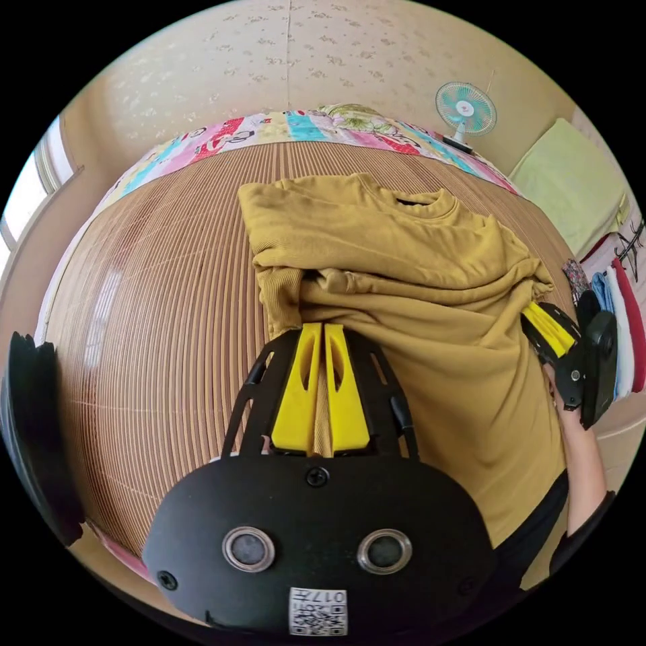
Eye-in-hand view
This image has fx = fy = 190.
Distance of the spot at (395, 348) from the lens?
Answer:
The camera is separated from the spot at (395, 348) by 5.6 inches.
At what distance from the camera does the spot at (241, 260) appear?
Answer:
The distance from the camera to the spot at (241, 260) comes out to 6.9 inches.
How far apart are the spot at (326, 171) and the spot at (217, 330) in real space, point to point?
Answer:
A string stretched from the spot at (326, 171) to the spot at (217, 330) would measure 12.4 inches.
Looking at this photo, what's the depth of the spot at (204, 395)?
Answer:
The distance between the lens and the spot at (204, 395) is 4.9 inches.
